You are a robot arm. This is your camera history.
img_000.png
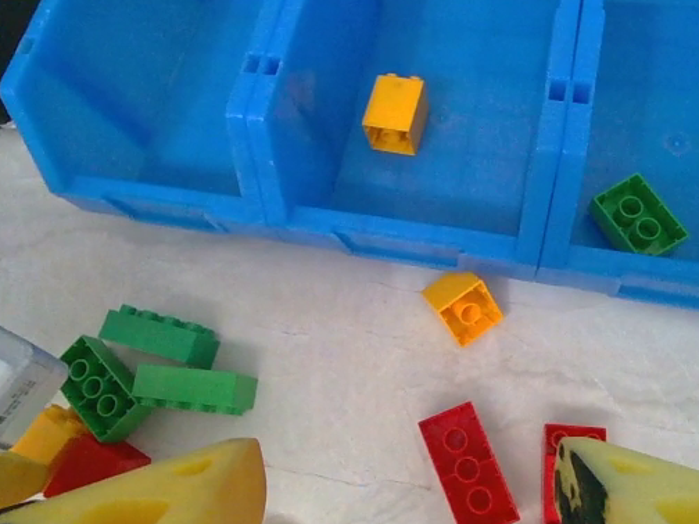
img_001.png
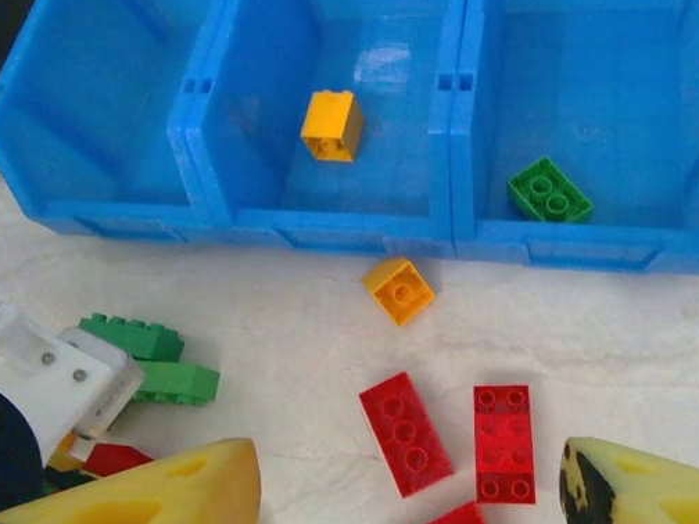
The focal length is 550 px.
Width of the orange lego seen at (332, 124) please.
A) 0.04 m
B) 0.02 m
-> A)
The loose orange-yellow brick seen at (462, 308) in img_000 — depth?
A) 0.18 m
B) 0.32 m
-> B)
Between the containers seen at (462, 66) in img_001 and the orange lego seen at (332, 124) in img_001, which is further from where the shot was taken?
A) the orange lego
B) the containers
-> A)
